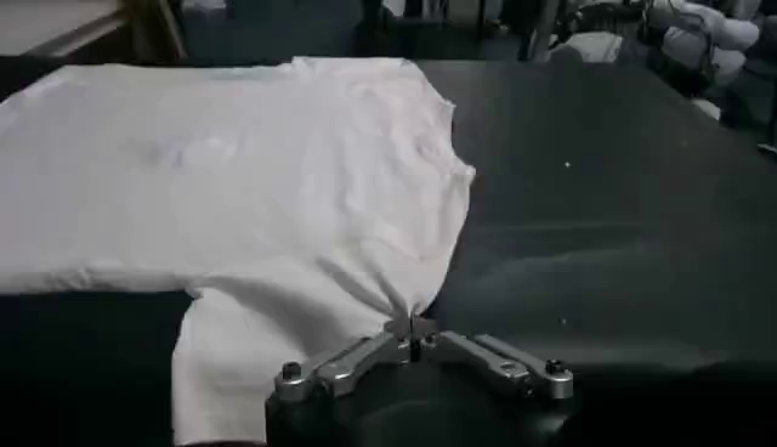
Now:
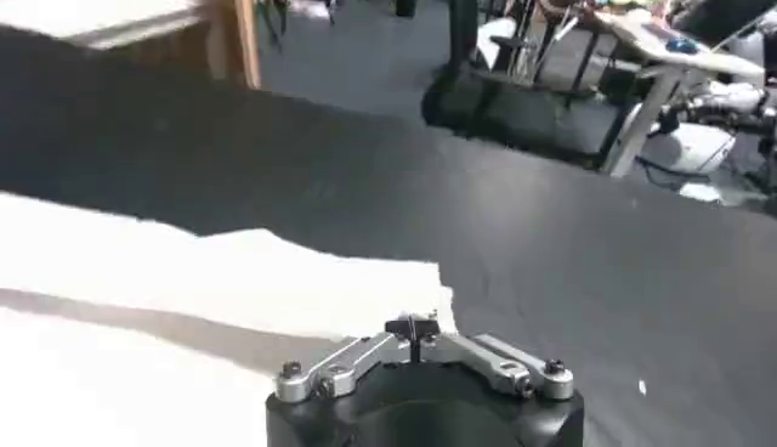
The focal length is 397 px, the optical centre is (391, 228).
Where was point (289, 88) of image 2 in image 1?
hidden
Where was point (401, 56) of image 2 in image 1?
[309, 30]
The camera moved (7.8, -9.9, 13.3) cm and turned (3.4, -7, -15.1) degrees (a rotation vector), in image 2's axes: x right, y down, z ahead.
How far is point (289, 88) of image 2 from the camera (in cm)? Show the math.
Same point in image 1: hidden, so can't triangulate
Depth ≈ 273.9 cm
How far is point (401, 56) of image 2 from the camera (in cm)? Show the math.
Same point in image 1: (309, 30)
Lens distortion: small
Without the rotation = (309, 30) rotated by (-3.4, 7, 15.1) degrees = (409, 52)
Disparity in x = 409 - 401 = 8 px, too small to triangulate
Depth ≈ 366.7 cm
